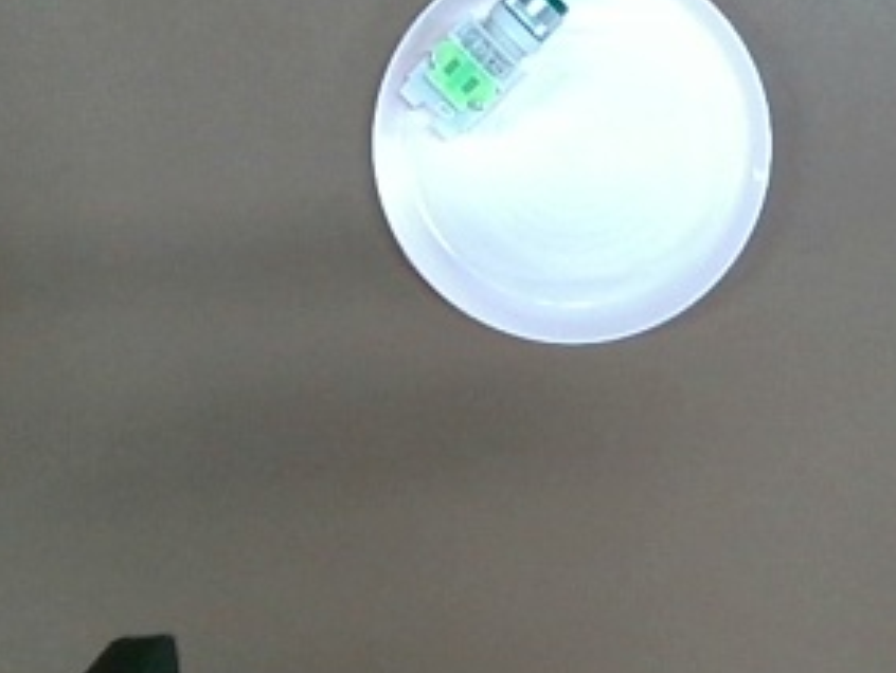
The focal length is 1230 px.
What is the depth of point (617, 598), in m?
0.608
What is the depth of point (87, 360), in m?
0.595
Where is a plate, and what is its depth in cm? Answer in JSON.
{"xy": [573, 220], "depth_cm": 58.6}
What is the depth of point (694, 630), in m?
0.610
